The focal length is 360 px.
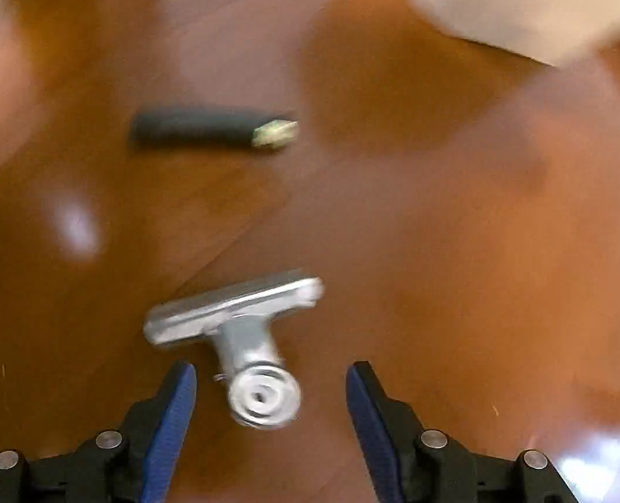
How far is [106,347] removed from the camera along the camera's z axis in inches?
6.65

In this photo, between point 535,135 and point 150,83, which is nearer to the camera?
point 150,83

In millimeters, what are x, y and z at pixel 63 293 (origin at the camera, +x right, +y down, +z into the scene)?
(-136, 21, 166)

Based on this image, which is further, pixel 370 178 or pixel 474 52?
pixel 474 52

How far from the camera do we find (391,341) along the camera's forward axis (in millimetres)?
218

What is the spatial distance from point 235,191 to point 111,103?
0.101 meters

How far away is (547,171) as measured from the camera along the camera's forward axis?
0.287 metres

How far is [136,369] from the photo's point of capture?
171mm

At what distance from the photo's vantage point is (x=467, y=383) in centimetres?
23.1

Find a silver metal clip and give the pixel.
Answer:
(238,322)

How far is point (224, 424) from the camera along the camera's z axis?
0.179 meters

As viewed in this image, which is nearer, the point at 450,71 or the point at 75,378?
the point at 75,378

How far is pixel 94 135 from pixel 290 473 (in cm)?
23.5

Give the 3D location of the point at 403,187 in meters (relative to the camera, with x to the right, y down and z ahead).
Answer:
(0.063, -0.043, 0.234)

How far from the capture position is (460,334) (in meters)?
0.234

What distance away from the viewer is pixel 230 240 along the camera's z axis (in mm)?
198

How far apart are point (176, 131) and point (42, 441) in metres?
0.204

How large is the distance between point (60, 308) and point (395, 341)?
20.1 cm

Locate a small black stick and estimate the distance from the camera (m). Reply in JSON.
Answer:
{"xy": [208, 128], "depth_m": 0.198}
